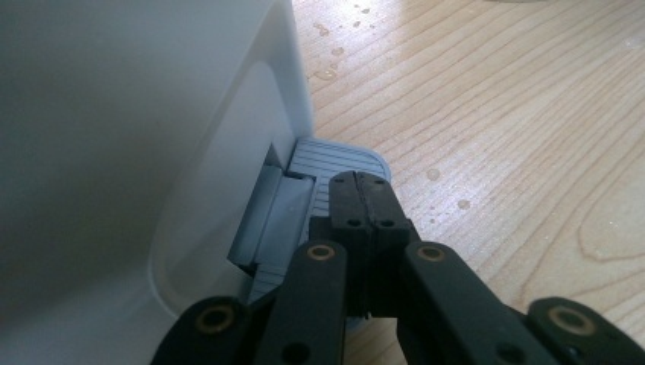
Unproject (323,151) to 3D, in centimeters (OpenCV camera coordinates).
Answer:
(0.0, -1.1, 11.8)

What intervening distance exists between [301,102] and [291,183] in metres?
0.032

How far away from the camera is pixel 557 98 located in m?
0.142

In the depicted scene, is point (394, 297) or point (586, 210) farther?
point (586, 210)

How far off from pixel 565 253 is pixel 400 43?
12.2 centimetres

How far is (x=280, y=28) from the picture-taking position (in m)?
0.088

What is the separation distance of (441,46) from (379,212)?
0.125 meters

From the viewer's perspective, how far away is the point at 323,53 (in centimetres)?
17.5

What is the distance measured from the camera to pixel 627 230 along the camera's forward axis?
0.363 ft

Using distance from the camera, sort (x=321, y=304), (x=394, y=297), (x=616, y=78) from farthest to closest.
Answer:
(x=616, y=78) → (x=394, y=297) → (x=321, y=304)

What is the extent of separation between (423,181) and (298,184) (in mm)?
53

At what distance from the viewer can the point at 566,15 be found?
168 mm

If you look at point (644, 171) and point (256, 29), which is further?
point (644, 171)

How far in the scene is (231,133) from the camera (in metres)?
0.080

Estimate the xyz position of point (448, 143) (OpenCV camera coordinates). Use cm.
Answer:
(5.2, -1.6, 13.7)

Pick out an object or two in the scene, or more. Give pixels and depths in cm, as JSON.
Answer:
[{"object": "grey ribbed pedal", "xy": [335, 163], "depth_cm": 11.3}]

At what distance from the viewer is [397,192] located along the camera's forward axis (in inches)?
5.04

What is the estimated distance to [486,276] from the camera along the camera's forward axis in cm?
10.8
